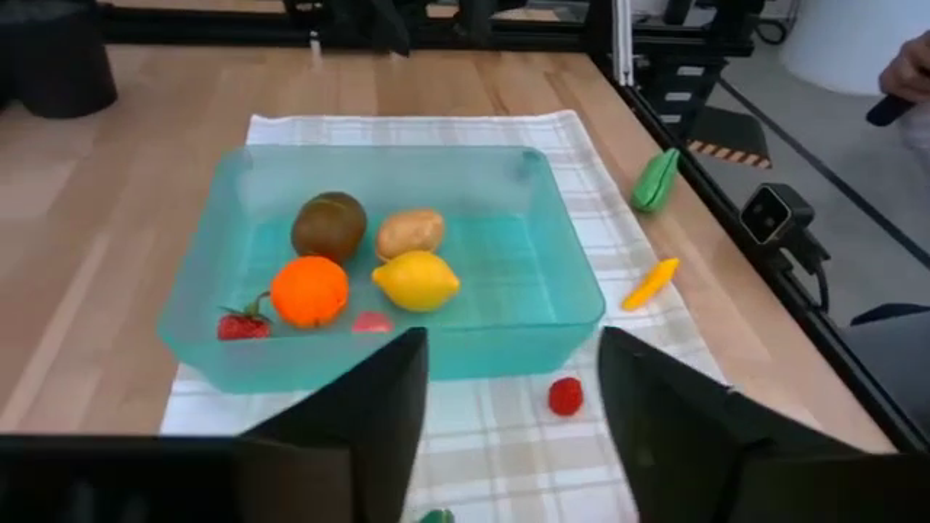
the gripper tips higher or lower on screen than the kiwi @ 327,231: Lower.
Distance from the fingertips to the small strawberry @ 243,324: 24.1cm.
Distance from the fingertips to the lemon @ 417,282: 22.2cm.
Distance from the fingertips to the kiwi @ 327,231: 26.4cm.
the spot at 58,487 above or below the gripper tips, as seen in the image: Below.
